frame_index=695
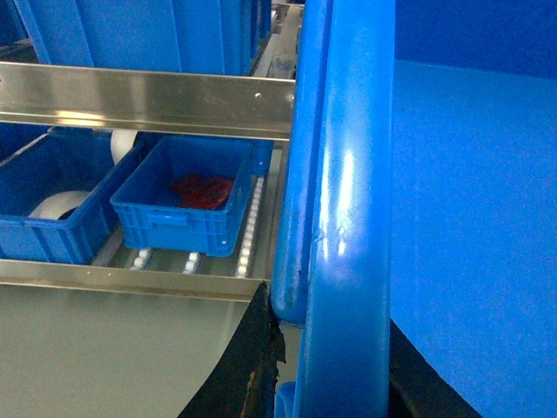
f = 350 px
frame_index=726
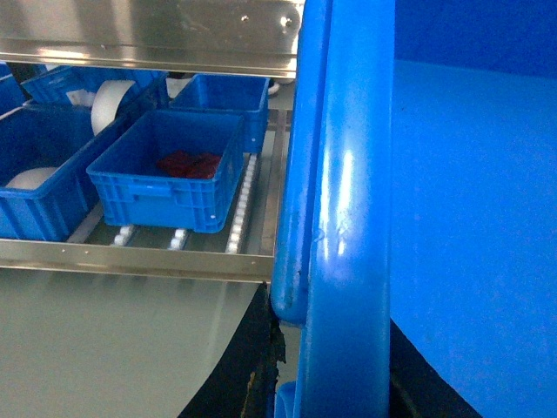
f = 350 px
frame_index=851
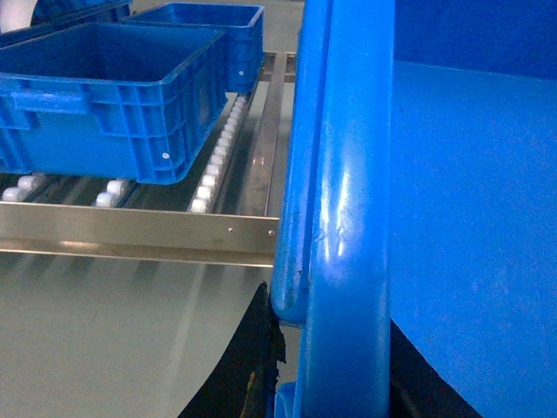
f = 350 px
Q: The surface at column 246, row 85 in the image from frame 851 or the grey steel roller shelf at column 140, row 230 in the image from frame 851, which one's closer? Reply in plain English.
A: The grey steel roller shelf at column 140, row 230 in the image from frame 851, it seems.
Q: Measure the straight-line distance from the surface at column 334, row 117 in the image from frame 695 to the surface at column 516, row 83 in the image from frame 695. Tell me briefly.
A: Best guess: 28.2 cm.
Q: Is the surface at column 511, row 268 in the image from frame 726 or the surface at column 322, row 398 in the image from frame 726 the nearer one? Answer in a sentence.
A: The surface at column 322, row 398 in the image from frame 726 is closer to the camera.
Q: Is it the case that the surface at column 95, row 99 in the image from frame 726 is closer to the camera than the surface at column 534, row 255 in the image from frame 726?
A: no
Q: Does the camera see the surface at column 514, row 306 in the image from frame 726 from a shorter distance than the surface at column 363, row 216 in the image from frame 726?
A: no
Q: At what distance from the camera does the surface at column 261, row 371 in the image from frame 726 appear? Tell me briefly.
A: It's 6.9 cm away.
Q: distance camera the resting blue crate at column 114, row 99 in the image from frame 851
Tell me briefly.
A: Estimated at 47.3 cm.
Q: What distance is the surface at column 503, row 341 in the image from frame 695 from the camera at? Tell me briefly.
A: 21.5 cm.
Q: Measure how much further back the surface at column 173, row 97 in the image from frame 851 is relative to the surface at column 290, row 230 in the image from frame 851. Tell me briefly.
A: Roughly 42.5 cm.
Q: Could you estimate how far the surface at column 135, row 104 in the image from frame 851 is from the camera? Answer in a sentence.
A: The surface at column 135, row 104 in the image from frame 851 sits about 47.4 cm away.
